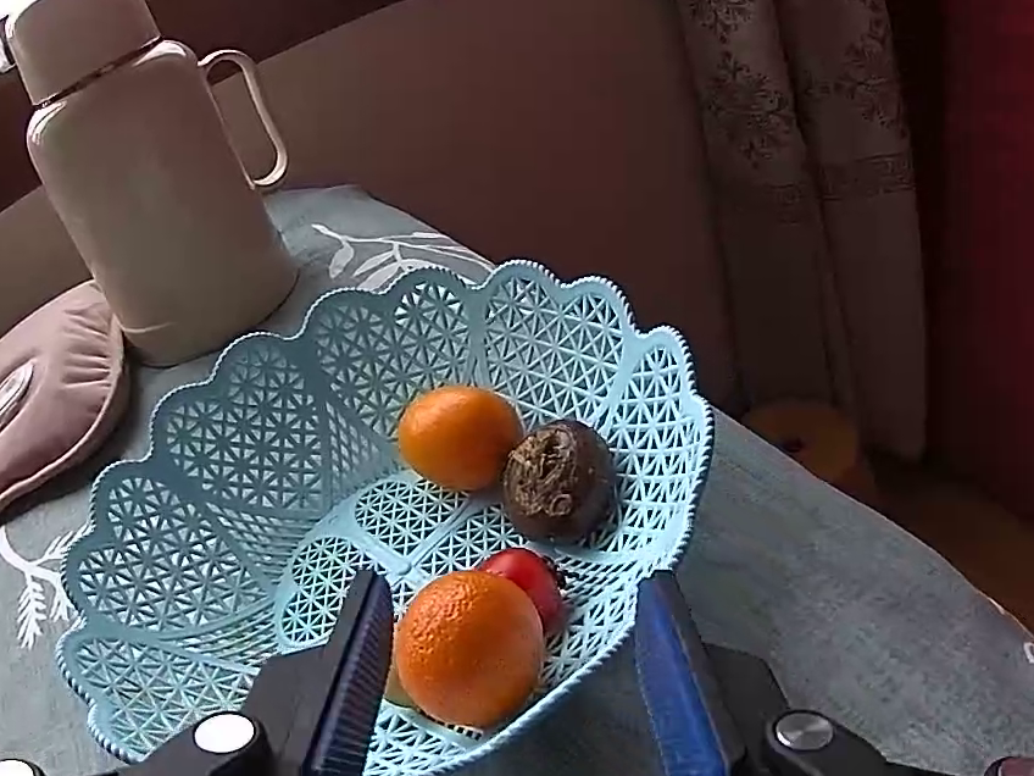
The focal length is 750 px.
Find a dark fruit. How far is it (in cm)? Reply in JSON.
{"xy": [560, 481], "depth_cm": 23.2}
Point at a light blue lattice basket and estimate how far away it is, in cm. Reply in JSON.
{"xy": [176, 486], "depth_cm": 27.6}
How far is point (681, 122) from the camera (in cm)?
90.4
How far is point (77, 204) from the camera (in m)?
0.38
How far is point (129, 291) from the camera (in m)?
0.42
